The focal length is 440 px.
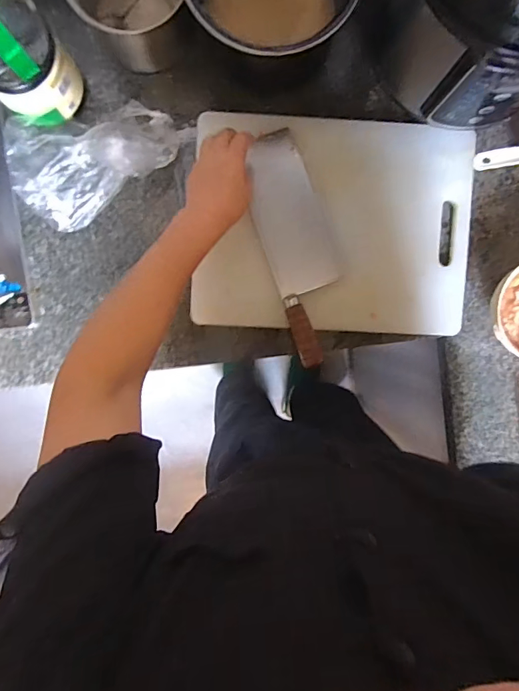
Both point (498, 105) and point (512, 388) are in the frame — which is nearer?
point (498, 105)

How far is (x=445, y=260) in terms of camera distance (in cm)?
64.9

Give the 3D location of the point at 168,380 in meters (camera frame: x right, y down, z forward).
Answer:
(-0.326, 0.124, 1.549)

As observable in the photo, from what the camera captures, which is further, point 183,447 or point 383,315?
point 183,447

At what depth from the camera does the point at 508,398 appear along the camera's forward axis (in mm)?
685

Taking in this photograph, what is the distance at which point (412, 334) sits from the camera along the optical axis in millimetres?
657

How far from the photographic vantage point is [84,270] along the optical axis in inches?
25.81

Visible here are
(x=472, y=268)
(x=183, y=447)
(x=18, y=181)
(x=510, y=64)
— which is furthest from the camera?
(x=183, y=447)

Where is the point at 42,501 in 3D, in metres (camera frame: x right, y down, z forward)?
(-0.139, 0.100, 0.279)

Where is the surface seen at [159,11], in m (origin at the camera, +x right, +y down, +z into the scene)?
(-0.144, -0.481, 0.626)

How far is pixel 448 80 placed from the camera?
19.91 inches

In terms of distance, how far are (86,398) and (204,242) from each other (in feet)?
0.700

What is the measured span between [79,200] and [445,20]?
1.613ft

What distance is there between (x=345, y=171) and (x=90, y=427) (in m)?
0.478

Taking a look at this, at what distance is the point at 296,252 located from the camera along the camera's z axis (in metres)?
0.633

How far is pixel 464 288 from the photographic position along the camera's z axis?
2.120 feet

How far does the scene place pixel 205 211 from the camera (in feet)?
1.540

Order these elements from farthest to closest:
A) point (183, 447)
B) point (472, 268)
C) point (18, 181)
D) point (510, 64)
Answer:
point (183, 447) > point (472, 268) > point (18, 181) > point (510, 64)

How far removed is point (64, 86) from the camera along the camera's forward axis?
0.563 metres

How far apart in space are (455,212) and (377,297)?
171 millimetres

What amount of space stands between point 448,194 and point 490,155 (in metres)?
0.074

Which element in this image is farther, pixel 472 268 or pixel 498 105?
pixel 472 268

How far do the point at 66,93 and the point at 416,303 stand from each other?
563mm
